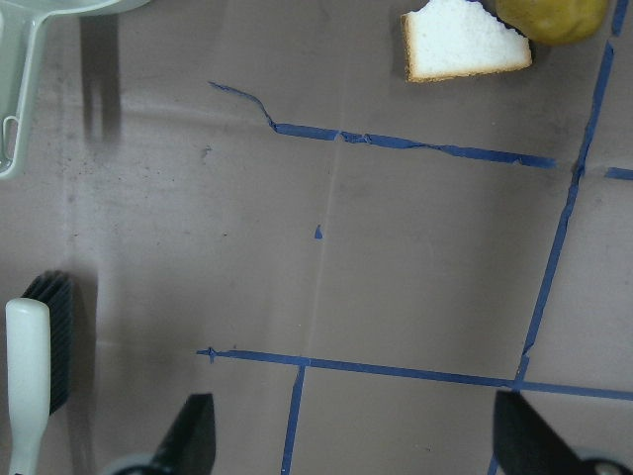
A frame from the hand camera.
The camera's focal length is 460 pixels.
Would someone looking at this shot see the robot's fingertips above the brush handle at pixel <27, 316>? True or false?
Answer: false
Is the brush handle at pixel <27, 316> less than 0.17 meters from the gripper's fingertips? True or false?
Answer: false
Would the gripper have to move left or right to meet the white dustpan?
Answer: left
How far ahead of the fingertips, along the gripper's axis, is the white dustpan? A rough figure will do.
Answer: approx. 0.21 meters
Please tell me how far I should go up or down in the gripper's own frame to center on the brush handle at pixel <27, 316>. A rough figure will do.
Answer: 0.04 meters down
